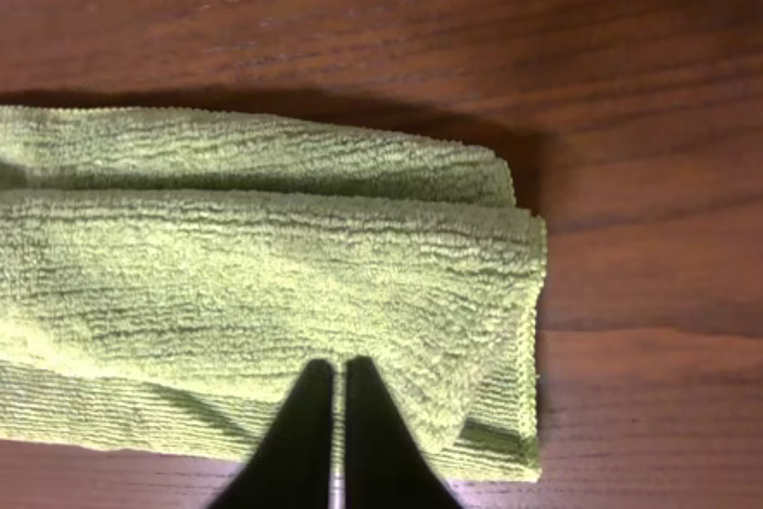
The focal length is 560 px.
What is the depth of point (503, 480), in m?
0.162
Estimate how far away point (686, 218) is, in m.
0.151
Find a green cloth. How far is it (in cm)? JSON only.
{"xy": [83, 273], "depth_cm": 16.9}
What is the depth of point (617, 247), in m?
0.157
